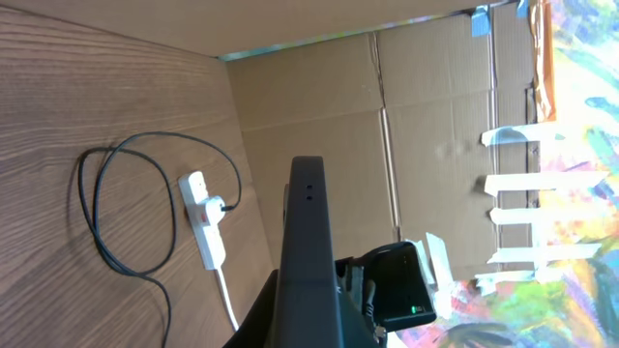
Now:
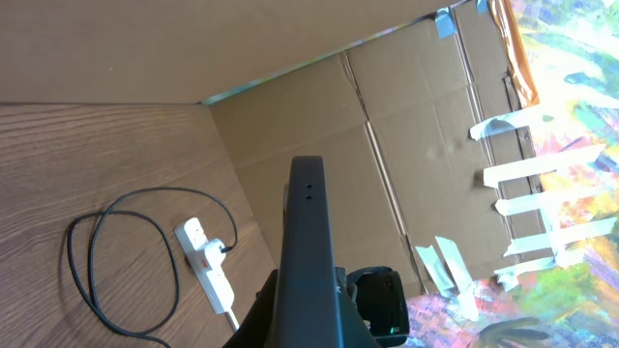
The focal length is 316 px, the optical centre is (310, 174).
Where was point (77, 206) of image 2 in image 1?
[90, 136]
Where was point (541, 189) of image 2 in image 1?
[537, 205]
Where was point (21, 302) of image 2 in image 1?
[28, 220]
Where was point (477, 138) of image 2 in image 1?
[487, 144]
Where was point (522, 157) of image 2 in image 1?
[527, 170]
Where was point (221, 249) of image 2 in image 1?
[222, 207]
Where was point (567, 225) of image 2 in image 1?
[553, 243]
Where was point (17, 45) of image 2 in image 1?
out of view
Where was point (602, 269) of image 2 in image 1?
[576, 290]
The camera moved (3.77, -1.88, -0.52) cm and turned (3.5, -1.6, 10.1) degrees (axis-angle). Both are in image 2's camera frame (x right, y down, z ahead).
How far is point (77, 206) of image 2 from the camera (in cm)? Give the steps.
Same point in image 1: (90, 136)
Lens distortion: small
With the camera's turn undone = (90, 136) rotated by (-3.5, 1.6, -10.1) degrees = (102, 193)
Parallax in x = 102 - 77 = 25 px
Pixels from centre = 102 - 310 = -208 px
Depth = (focal length × move right - pixels from centre × move ahead) / parallax = (316 × 3.77 - (-208) × (-0.52)) / 25 = (1191.32 - 108.16) / 25 = 1083.16 / 25 = 43.3 cm
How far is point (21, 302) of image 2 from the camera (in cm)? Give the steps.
Same point in image 1: (28, 220)
Lens distortion: small
With the camera's turn undone = (28, 220) rotated by (-3.5, 1.6, -10.1) degrees = (53, 286)
Parallax in x = 53 - 21 = 32 px
Pixels from centre = 53 - 310 = -257 px
Depth = (focal length × move right - pixels from centre × move ahead) / parallax = (316 × 3.77 - (-257) × (-0.52)) / 32 = (1191.32 - 133.64) / 32 = 1057.68 / 32 = 33.1 cm
